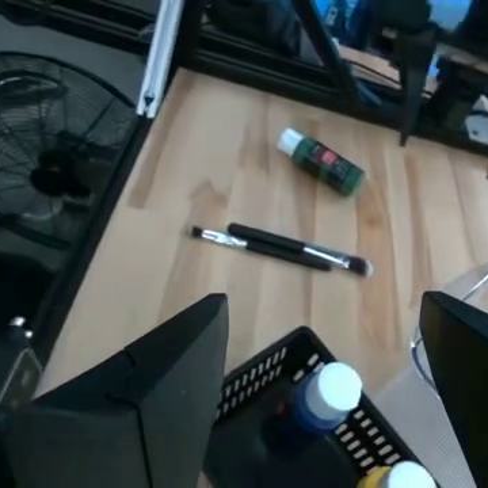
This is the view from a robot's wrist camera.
How wide should I open the fingers to get around the white cap at pixel (332, 393)? Tell me briefly.
Probably around 3.2 centimeters.
